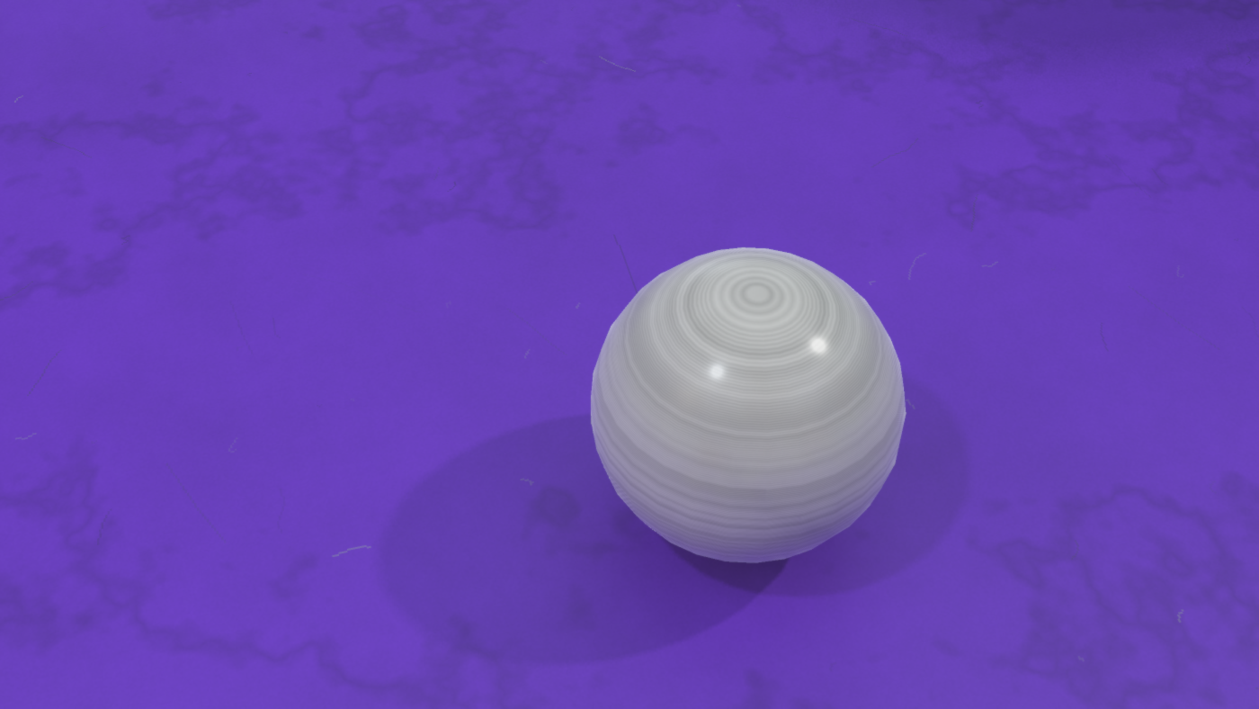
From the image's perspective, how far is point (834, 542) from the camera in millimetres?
341

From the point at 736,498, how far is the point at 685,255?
121mm

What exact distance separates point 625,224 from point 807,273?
11.2cm

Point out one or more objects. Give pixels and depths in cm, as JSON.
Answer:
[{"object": "ball", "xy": [747, 405], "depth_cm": 29.1}]

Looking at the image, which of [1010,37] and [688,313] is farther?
[1010,37]

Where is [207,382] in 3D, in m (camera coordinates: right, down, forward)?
(-0.104, 0.007, 0.373)

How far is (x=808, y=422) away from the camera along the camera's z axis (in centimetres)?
29.3

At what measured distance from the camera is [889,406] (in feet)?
1.003

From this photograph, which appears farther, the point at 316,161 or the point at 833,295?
the point at 316,161

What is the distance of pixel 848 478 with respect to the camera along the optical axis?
0.301 meters

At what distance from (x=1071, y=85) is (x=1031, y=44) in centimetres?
2.2

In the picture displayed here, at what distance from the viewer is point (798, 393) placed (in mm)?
292

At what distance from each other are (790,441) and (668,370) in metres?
0.027

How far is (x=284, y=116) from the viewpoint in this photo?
0.444 m

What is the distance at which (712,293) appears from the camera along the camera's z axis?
0.302 meters

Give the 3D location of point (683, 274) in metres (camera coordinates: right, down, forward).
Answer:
(0.011, -0.016, 0.311)

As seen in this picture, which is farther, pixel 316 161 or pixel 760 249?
pixel 316 161

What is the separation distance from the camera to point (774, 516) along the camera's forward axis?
299mm
